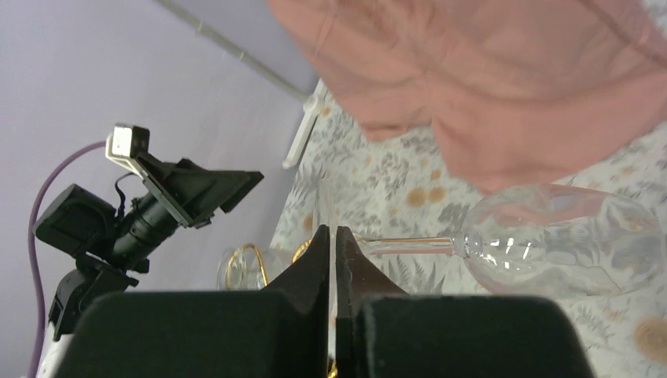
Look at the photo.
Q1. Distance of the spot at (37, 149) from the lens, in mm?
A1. Around 585 mm.

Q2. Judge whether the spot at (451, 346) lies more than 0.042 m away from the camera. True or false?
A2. False.

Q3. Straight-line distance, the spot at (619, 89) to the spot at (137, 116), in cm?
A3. Around 79.0 cm.

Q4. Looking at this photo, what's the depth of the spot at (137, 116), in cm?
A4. Around 67.4 cm.

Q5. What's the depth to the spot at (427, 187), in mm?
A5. Around 622 mm.

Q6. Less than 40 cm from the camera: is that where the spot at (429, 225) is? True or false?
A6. False.

